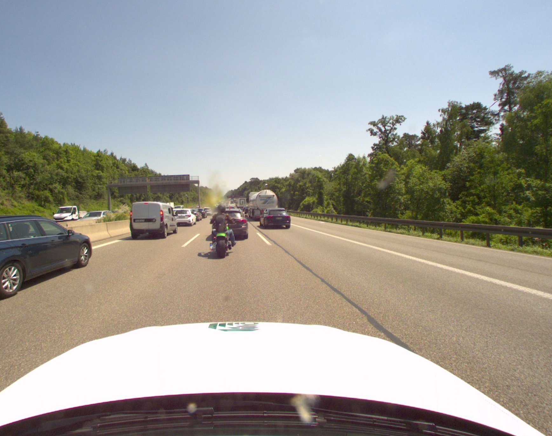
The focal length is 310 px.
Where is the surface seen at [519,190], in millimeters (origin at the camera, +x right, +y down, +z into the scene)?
(20886, -2510, 30590)

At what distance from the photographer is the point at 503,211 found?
29.1 m

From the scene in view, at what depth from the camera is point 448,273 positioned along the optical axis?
7.53 m

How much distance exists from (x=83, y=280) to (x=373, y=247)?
960cm

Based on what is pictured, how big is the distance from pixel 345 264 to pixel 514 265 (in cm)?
404

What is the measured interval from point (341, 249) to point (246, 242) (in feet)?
13.3

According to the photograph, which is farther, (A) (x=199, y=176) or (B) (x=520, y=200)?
(A) (x=199, y=176)

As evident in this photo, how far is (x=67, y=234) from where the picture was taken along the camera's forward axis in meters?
6.66

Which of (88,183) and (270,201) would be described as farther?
(88,183)

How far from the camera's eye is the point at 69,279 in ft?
20.6

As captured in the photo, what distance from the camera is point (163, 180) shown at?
68.9 m

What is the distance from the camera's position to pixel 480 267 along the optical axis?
27.3 feet

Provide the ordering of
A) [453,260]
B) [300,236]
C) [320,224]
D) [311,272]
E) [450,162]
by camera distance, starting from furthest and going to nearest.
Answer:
1. [450,162]
2. [320,224]
3. [300,236]
4. [453,260]
5. [311,272]

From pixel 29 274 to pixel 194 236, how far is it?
1083 cm

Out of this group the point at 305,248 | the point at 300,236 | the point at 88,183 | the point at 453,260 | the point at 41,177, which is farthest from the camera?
the point at 88,183

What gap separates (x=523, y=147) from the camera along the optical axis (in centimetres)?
3428

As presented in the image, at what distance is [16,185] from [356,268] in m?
60.8

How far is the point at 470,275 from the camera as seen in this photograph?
738 centimetres

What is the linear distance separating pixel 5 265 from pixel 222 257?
17.6 ft

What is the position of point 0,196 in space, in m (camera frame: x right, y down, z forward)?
(-40.33, -3.04, 39.33)

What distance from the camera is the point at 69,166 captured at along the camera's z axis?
60692 millimetres

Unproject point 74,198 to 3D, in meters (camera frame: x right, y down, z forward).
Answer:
(-45.99, -4.21, 63.75)

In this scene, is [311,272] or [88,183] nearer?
[311,272]
